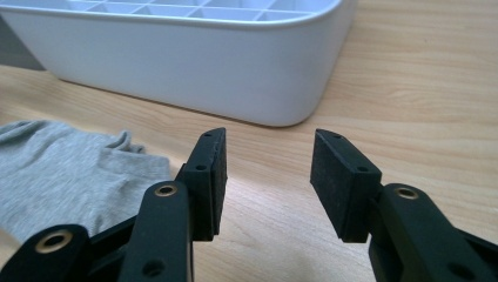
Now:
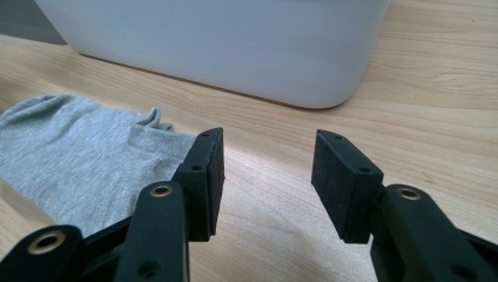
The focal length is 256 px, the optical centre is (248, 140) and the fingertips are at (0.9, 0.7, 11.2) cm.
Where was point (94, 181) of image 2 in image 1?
[63, 203]
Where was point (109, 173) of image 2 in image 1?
[78, 195]
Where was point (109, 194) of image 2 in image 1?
[77, 215]
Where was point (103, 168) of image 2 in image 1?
[73, 191]
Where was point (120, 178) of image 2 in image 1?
[88, 200]
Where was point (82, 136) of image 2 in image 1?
[55, 160]
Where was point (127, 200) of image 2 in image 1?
[92, 221]
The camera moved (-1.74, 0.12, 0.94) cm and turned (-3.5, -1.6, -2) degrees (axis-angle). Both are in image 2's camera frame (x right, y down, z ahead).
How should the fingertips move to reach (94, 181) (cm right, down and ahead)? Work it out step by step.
Same point in image 1: (63, 203)
Lens distortion: small
Without the rotation = (63, 203) rotated by (3.5, 1.6, 2) degrees = (74, 179)
Parallax in x = 74 − 94 = -20 px
Pixels from centre = 74 − 248 = -174 px
Depth = (focal length × move right − pixels from centre × move ahead) / parallax = (256 × (-1.74) − (-174) × 0.94) / (-20) = (-445.44 − (-163.56)) / (-20) = -281.88 / (-20) = 14.1 cm
Right of the camera = (x − centre x) × depth / focal length = (94 − 248) × 14.1 / 256 = -8.5 cm
Down from the camera = (y − centre y) × depth / focal length = (181 − 140) × 14.1 / 256 = 2.3 cm
From the fingertips = (right, down, depth) − fingertips = (-8.5, 2.3, 14.1) − (0.9, 0.7, 11.2) = (-9.4, 1.6, 2.9) cm
Between the fingers? no
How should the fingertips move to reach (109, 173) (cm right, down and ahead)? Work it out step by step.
Same point in image 1: (78, 195)
Lens distortion: small
Without the rotation = (78, 195) rotated by (3.5, 1.6, 2) degrees = (88, 172)
Parallax in x = 88 − 109 = -21 px
Pixels from centre = 88 − 248 = -160 px
Depth = (focal length × move right − pixels from centre × move ahead) / parallax = (256 × (-1.74) − (-160) × 0.94) / (-21) = (-445.44 − (-150.4)) / (-21) = -295.04 / (-21) = 14.0 cm
Right of the camera = (x − centre x) × depth / focal length = (109 − 248) × 14.0 / 256 = -7.6 cm
Down from the camera = (y − centre y) × depth / focal length = (173 − 140) × 14.0 / 256 = 1.8 cm
From the fingertips = (right, down, depth) − fingertips = (-7.6, 1.8, 14.0) − (0.9, 0.7, 11.2) = (-8.5, 1.1, 2.8) cm
Between the fingers? no
